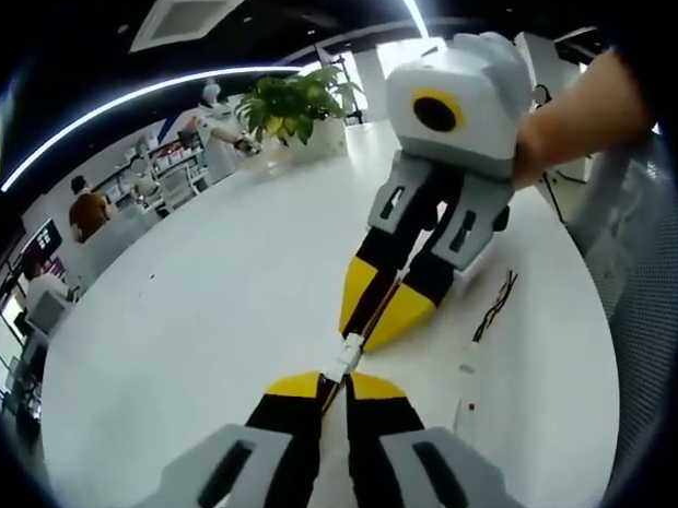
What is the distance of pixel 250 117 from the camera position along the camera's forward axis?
0.58m

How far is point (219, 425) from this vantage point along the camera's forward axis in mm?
104

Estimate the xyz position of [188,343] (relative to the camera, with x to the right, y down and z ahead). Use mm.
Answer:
(-141, 82, 172)

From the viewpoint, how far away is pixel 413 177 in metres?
0.14

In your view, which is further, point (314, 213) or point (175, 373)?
point (314, 213)

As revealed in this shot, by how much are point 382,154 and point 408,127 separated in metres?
0.47

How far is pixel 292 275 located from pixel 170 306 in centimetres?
17.4

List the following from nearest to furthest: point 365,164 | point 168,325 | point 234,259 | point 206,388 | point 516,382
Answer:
point 516,382 → point 206,388 → point 168,325 → point 234,259 → point 365,164

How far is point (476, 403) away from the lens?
87 mm

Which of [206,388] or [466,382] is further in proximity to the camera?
[206,388]

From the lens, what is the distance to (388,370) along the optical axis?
0.12 metres

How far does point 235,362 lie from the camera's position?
14.8 cm

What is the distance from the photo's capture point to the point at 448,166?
13.1cm

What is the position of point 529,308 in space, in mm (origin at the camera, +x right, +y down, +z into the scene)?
(137, 37, 120)

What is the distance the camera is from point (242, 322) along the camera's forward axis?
0.18 m

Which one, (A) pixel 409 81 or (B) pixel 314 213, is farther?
(B) pixel 314 213

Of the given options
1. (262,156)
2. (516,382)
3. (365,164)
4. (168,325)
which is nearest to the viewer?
(516,382)

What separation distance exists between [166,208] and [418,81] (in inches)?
115.69

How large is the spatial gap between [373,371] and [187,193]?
10.078ft

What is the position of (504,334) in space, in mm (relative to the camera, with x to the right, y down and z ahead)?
(107, 50, 114)

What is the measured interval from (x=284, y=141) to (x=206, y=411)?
0.70 meters

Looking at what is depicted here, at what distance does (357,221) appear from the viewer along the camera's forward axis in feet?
0.91

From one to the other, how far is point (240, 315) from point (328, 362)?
10.0cm
